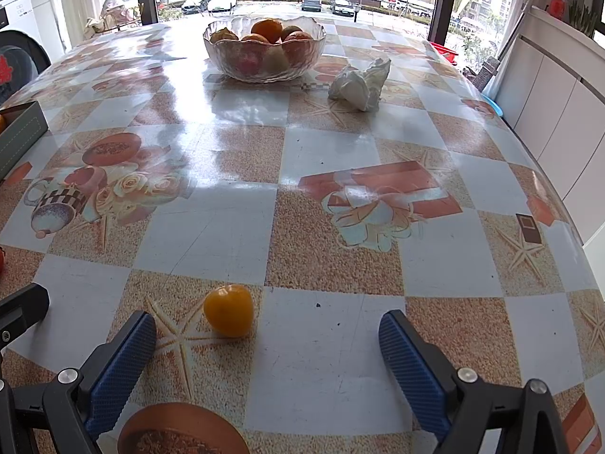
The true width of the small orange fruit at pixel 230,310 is 1.9 cm.
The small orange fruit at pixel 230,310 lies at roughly 10.4 cm from the camera.
